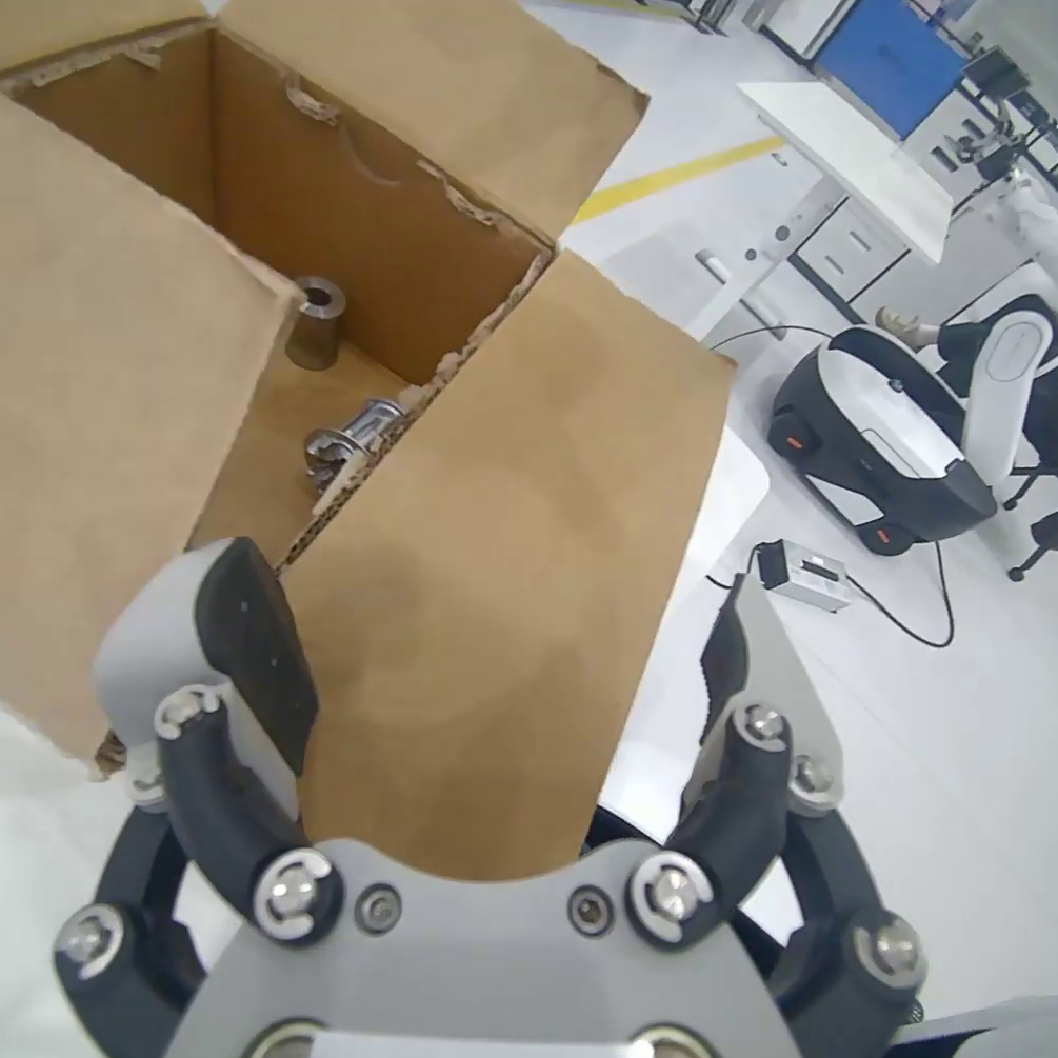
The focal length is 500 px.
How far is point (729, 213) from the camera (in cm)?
229.5
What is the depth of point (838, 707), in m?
1.32
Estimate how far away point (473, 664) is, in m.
0.17
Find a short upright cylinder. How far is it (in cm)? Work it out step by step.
Pixel: (319, 319)
Endpoints: (307, 370), (325, 279)
Size in pixels = √((325 - 307)² + (370 - 279)²) = 93 px
Physical size ≈ 6.2 cm
Distance = focal length · physical size / size in pixels = 500 · 6.2 / 93 = 33.3 cm
